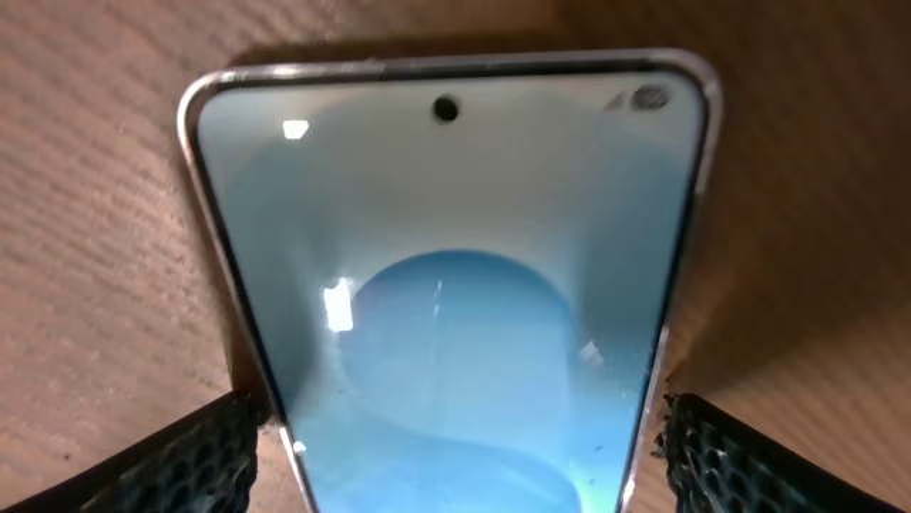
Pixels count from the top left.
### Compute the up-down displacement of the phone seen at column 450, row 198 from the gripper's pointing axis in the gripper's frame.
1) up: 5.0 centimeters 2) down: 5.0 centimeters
1)

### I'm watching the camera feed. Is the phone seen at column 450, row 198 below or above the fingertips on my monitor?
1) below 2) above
2)

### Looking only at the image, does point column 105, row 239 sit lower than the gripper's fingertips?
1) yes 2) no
2)

